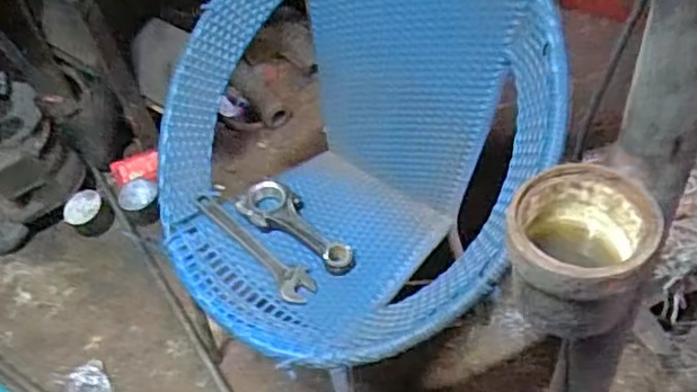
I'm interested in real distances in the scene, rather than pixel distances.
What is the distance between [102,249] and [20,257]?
0.862ft

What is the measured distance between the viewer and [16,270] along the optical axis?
1893 millimetres

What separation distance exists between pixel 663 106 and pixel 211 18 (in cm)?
90.7

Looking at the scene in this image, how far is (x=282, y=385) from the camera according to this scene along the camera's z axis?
1.56 m

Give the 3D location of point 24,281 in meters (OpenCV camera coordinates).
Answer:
(-0.917, 0.240, 1.873)

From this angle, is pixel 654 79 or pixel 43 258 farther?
pixel 43 258

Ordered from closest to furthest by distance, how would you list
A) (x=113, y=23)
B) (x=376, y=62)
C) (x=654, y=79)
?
1. (x=376, y=62)
2. (x=654, y=79)
3. (x=113, y=23)

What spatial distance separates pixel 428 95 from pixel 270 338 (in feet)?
1.66

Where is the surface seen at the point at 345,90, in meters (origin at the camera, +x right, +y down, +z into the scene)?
(-0.007, -0.198, 1.309)

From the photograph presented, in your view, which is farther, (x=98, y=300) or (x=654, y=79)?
(x=98, y=300)

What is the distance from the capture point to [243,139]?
2116 mm

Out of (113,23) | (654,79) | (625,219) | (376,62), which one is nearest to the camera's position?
(625,219)

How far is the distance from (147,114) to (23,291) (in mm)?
619

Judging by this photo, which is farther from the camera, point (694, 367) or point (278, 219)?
point (694, 367)

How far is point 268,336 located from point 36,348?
2.999ft

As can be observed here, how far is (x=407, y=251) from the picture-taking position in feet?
4.02

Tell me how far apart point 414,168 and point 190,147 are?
43.7 cm

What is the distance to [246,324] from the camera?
1152mm

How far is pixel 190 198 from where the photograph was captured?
1.31m

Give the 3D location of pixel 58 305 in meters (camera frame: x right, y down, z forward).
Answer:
(-0.787, 0.297, 1.798)

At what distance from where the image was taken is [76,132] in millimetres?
2200

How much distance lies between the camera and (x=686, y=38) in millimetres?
1369

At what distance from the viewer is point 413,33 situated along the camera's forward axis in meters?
1.21
